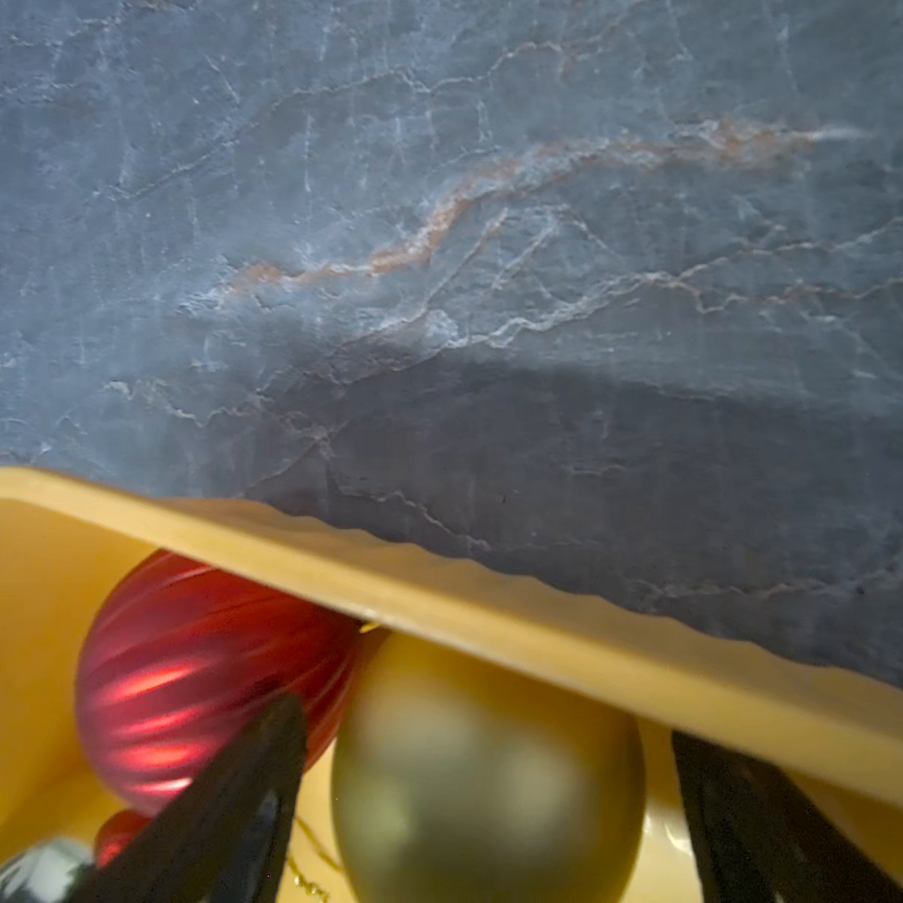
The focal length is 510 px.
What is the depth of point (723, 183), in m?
0.118
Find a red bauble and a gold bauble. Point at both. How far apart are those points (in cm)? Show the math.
Red bauble: at (196, 673), depth ≈ 9.2 cm
Gold bauble: at (486, 783), depth ≈ 8.1 cm
Difference in the image plane ≈ 5.4 cm
Depth difference = 9.2 - 8.1 = 1.1 cm
Straight-line distance = sqrt(difference in the image plane^2 + depth difference^2) = sqrt(5.4^2 + 1.1^2) = 5.5 cm
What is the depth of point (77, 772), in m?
0.136
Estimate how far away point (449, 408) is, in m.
0.137
